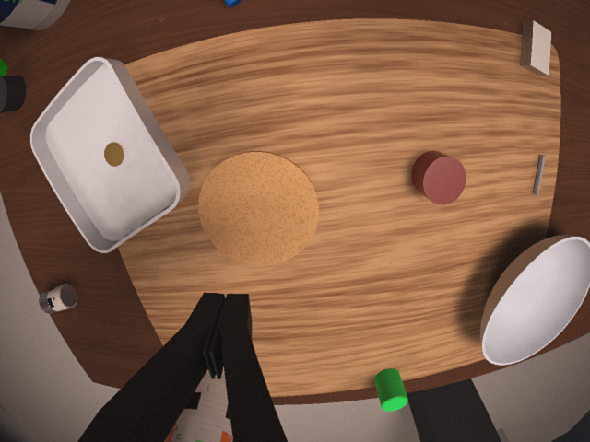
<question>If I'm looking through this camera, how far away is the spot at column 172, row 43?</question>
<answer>around 6.4 in</answer>
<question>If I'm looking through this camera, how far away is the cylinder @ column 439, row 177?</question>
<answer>around 7.0 in</answer>
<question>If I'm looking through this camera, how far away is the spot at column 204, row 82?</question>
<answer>around 6.9 in</answer>
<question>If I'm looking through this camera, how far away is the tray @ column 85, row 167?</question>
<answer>around 7.6 in</answer>
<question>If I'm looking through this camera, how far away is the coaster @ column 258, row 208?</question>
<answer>around 8.1 in</answer>
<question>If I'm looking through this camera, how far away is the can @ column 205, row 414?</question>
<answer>around 7.5 in</answer>
